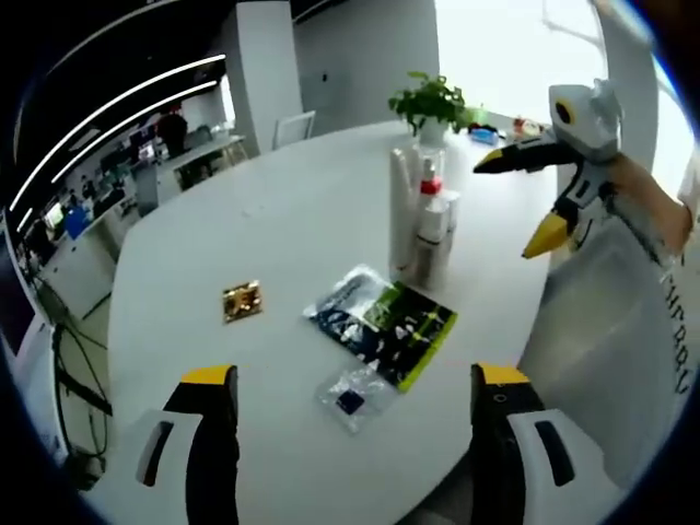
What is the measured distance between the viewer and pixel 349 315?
28.0 centimetres

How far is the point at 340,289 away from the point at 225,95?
5.063 metres

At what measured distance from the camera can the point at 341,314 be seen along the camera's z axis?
0.926 ft

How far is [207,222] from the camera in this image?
52.5cm

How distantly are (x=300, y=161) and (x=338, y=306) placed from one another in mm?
706

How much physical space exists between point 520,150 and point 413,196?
0.502 ft

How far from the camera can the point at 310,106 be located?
2.903m

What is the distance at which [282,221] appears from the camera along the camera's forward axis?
47.1 cm

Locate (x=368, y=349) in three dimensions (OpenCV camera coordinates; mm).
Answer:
(14, 97, 245)

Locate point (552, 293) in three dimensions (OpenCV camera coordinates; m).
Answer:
(0.307, 0.049, 0.261)

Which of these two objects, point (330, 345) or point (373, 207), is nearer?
point (330, 345)

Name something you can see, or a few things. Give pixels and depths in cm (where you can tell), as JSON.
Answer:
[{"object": "potted plant", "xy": [428, 103], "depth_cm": 78.1}, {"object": "gold packet", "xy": [241, 300], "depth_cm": 31.5}, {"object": "dark green sachet", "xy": [386, 325], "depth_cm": 26.5}, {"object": "small clear packet", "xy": [353, 397]}]

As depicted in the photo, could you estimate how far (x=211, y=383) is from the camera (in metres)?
0.076

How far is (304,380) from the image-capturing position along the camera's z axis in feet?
0.735

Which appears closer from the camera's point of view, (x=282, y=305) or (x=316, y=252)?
(x=282, y=305)

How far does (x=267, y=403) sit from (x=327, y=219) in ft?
1.149

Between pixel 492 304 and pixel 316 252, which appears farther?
pixel 316 252

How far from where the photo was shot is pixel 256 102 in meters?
2.048
